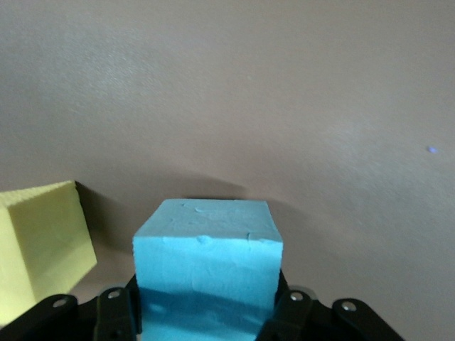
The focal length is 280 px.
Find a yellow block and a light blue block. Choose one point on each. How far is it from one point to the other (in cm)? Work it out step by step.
Yellow block: pixel (46, 248), depth ≈ 15.6 cm
Light blue block: pixel (207, 255), depth ≈ 11.1 cm
Gap in the image plane ≈ 9.7 cm
Depth gap = 15.6 - 11.1 = 4.5 cm
Straight-line distance = sqrt(gap in the image plane^2 + depth gap^2) = sqrt(9.7^2 + 4.5^2) = 10.7 cm
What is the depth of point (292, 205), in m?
0.192
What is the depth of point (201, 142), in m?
0.185
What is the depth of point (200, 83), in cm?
17.8
